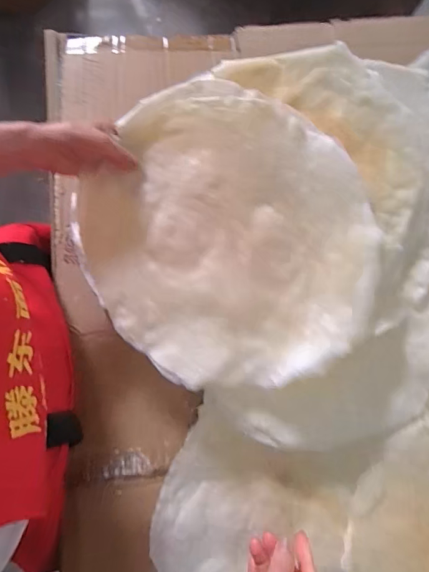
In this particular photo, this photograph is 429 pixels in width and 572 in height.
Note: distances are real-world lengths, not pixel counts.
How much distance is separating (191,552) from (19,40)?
4.787 ft

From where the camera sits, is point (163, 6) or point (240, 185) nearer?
point (240, 185)

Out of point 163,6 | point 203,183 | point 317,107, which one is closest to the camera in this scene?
point 203,183

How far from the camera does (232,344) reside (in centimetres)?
43.8

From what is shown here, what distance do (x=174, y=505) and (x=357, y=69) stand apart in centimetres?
60.5

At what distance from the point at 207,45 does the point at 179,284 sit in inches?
15.38

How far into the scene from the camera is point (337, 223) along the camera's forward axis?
0.452 m

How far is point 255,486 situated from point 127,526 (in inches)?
6.05

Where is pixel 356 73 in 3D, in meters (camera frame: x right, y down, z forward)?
(0.196, -0.297, 0.468)

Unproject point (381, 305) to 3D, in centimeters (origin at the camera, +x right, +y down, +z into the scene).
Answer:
(20.4, 1.7, 45.6)

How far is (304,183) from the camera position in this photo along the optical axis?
45.3cm

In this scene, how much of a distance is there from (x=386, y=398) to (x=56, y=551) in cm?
41.8

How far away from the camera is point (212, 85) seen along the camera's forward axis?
0.438 meters

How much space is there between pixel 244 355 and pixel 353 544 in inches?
10.28

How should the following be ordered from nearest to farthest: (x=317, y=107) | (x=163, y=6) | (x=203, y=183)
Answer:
(x=203, y=183) < (x=317, y=107) < (x=163, y=6)

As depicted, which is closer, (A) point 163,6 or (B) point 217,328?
(B) point 217,328

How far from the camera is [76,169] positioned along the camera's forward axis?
39.7 centimetres

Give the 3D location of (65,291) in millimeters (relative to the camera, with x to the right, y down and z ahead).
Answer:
(-192, 1, 490)

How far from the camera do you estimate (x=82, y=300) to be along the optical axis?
0.491m

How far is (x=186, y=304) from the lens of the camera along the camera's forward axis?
1.434 ft

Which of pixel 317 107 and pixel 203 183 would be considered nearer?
pixel 203 183

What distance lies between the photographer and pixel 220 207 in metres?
0.434

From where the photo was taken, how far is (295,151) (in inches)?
17.80
